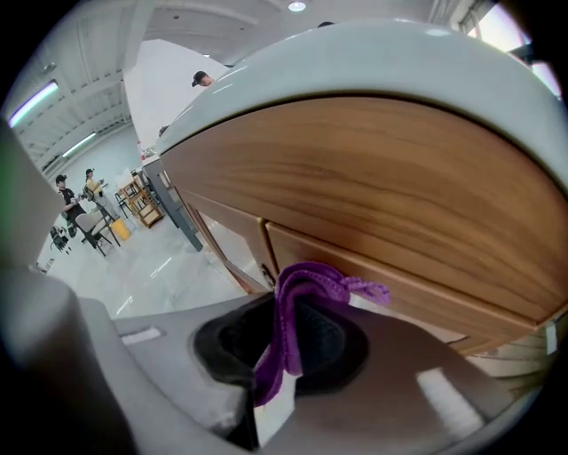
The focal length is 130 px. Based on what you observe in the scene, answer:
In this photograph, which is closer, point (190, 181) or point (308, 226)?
point (308, 226)

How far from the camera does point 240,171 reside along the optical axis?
0.097m

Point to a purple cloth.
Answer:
(287, 313)

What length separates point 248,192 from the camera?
0.108 meters

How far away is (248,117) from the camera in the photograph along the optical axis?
0.065m

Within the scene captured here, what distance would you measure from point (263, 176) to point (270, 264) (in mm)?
108

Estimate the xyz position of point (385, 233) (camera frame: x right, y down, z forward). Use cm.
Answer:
(5.3, 0.4, 6.1)

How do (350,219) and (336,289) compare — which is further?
(336,289)

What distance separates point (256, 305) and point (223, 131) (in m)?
0.125

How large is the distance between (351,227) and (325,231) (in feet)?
0.059

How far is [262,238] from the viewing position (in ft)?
0.444

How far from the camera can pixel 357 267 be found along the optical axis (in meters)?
0.090

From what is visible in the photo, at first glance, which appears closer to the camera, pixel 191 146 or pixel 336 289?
pixel 336 289

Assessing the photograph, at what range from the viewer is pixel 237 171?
100 millimetres

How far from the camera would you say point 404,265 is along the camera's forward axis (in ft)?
0.206

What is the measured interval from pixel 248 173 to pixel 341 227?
0.244ft

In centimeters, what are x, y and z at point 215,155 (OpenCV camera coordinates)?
(-6.3, -6.3, 10.4)

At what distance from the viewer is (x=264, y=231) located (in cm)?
12.8
